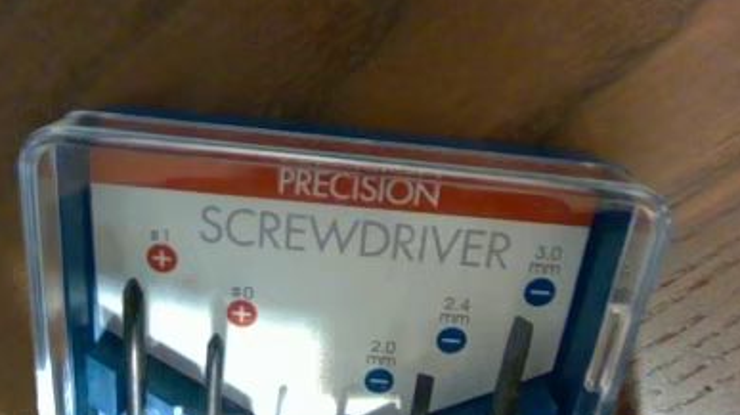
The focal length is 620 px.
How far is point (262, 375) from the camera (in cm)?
8.7
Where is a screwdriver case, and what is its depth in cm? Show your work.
Location: (364, 255)
Endpoints: (35, 358), (626, 358)
Size in the image = 626 - 35 = 591 px
Real size ≈ 8.0 cm
Distance = focal length · real size / size in the image = 620 · 8.0 / 591 = 8.4 cm
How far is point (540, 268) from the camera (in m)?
0.080
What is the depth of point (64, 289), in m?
0.081
